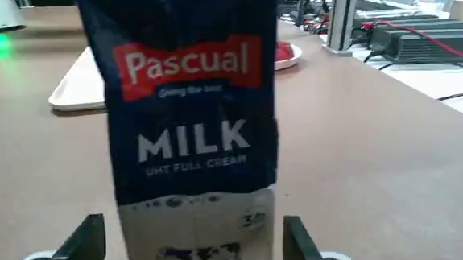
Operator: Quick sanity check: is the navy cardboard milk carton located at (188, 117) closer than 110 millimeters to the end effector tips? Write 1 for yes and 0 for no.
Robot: 1
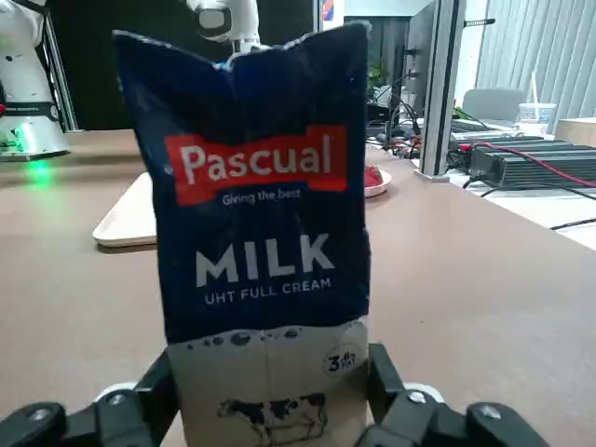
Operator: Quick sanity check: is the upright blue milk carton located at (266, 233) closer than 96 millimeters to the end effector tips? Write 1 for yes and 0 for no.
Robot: 1
